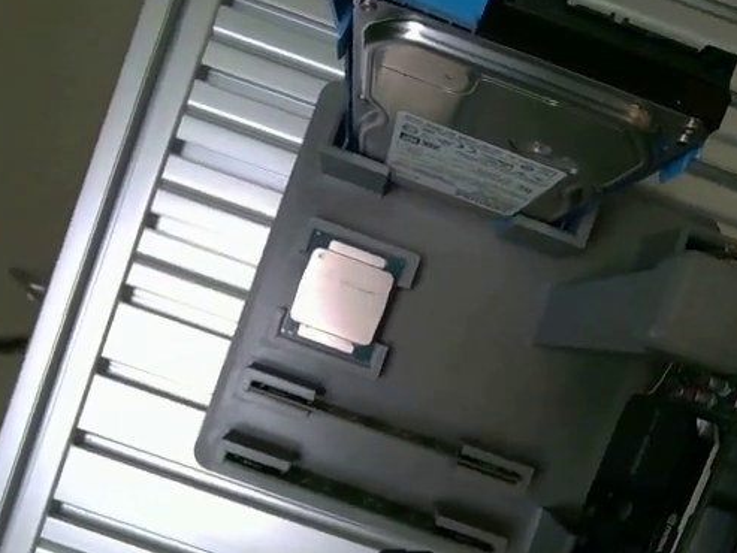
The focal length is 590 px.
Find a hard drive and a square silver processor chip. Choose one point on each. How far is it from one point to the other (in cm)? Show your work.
Hard drive: pixel (479, 121), depth ~ 18.4 cm
Square silver processor chip: pixel (347, 283), depth ~ 28.3 cm
Offset across the image ~ 5.9 cm
Depth offset = 28.3 - 18.4 = 9.9 cm
Total distance = sqrt(offset across the image**2 + depth offset**2) = sqrt(5.9**2 + 9.9**2) = 11.5 cm
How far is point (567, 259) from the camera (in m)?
0.30
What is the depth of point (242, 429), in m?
0.30
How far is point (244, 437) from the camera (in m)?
0.29
